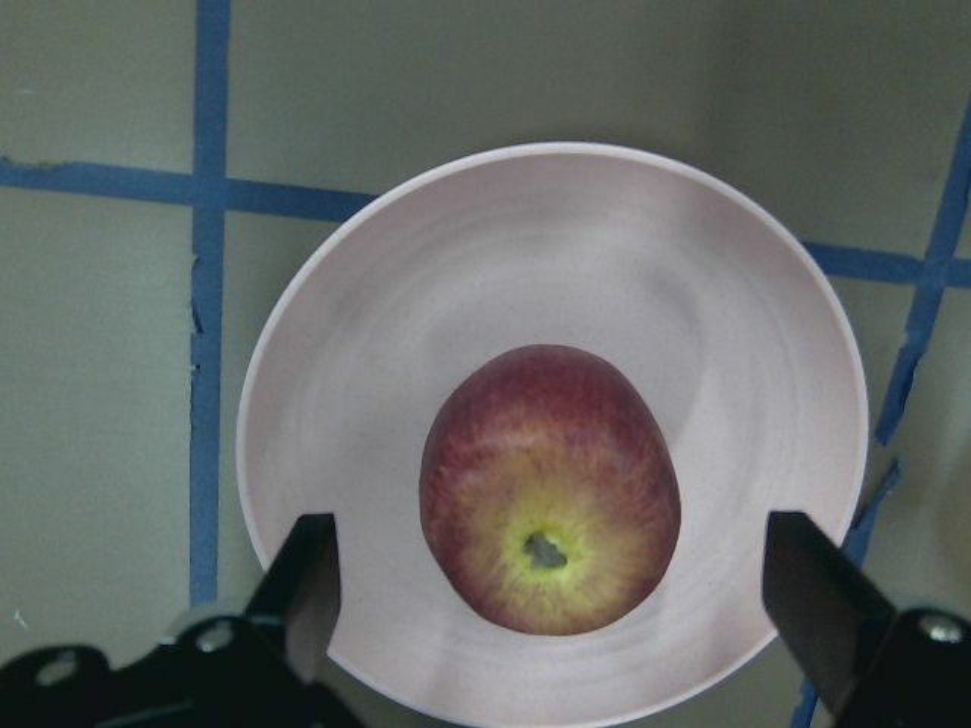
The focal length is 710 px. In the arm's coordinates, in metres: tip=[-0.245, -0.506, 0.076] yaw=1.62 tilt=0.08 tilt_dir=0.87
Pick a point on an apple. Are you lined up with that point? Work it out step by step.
Apple: at (551, 501)
Going straight down, the gripper lands at: (542, 502)
Gap right in the picture ~ 0.002 m
Gap up in the picture ~ 0.001 m
Picture right, in the arm's axes = (cos(yaw), sin(yaw)) = (cos(1.62), sin(1.62)) = (-0.049, 0.999)
Picture up, in the arm's axes = (-sin(yaw), cos(yaw)) = (-0.999, -0.049)
Move = gap right * picture right + gap up * picture up = 0.002 * (-0.049, 0.999) + 0.001 * (-0.999, -0.049) = (-0.001, 0.002) m
Target = tip + move = (-0.245, -0.506) + (-0.001, 0.002) = (-0.246, -0.504) m
Length of the move = sqrt((-0.001)**2 + 0.002**2) = 0.002 m
Lined up (within 0.02 m)? 0.002 < 0.02, so yes
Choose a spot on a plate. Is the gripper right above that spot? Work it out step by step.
Plate: at (618, 254)
Going straight down, the gripper lands at: (542, 502)
Gap right in the picture ~ 0.031 m
Gap up in the picture ~ 0.054 m
Picture right, in the arm's axes = (cos(yaw), sin(yaw)) = (cos(1.62), sin(1.62)) = (-0.049, 0.999)
Picture up, in the arm's axes = (-sin(yaw), cos(yaw)) = (-0.999, -0.049)
Move = gap right * picture right + gap up * picture up = 0.031 * (-0.049, 0.999) + 0.054 * (-0.999, -0.049) = (-0.055, 0.028) m
Target = tip + move = (-0.245, -0.506) + (-0.055, 0.028) = (-0.300, -0.478) m
Length of the move = sqrt((-0.055)**2 + 0.028**2) = 0.062 m
Lined up (within 0.02 m)? 0.062 >= 0.02, so no
